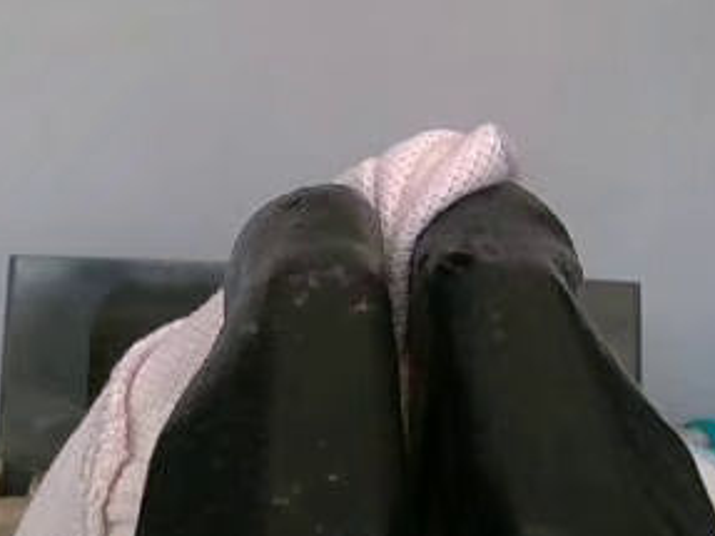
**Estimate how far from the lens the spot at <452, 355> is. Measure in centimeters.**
Roughly 7.0 cm.

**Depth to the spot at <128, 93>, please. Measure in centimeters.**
Roughly 83.8 cm.

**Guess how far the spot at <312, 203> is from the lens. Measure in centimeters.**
Roughly 8.9 cm.

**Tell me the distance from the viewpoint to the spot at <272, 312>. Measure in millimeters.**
Roughly 70 mm.

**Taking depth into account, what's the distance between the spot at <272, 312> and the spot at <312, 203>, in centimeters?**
Roughly 2.1 cm.

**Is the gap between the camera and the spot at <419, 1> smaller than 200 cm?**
Yes.

